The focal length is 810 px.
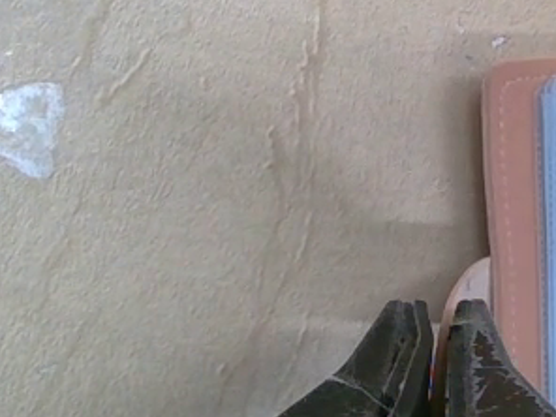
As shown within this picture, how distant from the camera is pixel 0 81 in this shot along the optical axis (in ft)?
0.53

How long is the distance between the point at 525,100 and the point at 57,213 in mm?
96

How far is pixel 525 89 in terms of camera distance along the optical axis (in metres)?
0.17

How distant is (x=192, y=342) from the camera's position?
17.2 centimetres

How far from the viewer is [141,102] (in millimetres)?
164

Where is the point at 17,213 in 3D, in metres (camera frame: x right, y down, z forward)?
(-0.046, 0.001, 0.163)

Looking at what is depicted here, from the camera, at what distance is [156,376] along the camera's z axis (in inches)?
6.76

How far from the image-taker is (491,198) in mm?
173

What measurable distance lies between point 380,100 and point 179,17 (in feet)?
0.14

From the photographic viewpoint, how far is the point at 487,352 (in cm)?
10.9

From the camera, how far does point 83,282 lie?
0.548ft

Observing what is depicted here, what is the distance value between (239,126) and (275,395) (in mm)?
57

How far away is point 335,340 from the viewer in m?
0.18

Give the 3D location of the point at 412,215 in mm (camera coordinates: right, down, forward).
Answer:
(30, 2, 177)

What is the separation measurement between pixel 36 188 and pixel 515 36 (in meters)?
0.10

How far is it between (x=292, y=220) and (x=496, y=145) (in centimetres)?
4.7

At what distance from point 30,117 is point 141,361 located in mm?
51

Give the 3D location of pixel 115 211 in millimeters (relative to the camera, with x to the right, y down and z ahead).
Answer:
(-29, 0, 166)
